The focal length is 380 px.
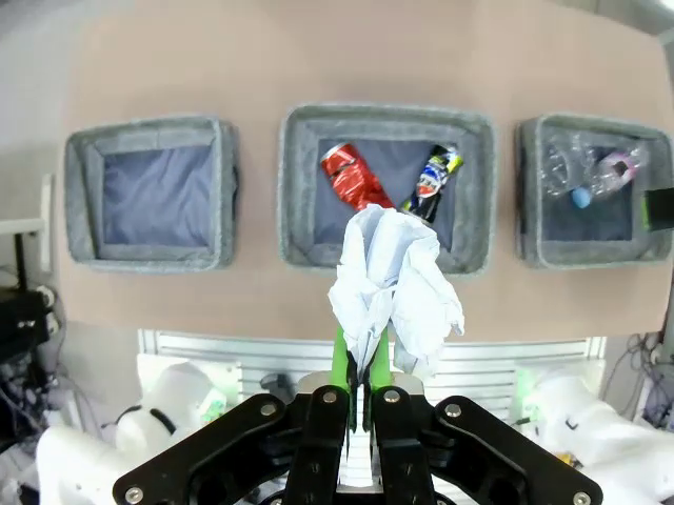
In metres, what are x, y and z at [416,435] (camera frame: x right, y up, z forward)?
(0.021, -0.048, 0.096)

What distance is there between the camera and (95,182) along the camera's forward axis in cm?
56.3

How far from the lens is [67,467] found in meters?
0.378

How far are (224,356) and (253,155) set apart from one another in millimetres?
425

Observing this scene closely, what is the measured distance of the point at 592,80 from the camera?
0.515m

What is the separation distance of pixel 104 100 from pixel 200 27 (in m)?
0.218

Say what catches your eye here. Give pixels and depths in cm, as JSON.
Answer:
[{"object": "paper", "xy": [395, 278], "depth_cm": 13.9}]

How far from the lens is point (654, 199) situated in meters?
0.181

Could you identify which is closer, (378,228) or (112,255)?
(378,228)

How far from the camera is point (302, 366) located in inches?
29.78

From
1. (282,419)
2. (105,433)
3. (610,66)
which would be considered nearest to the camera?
(282,419)

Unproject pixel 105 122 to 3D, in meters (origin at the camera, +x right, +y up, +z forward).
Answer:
(-0.420, 0.241, 0.565)

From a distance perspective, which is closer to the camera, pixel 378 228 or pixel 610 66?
pixel 378 228

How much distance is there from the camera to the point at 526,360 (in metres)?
0.734

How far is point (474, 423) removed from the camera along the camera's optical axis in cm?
9.9

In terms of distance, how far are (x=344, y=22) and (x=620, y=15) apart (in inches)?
67.50

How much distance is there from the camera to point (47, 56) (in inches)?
55.72

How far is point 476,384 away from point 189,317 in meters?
0.582
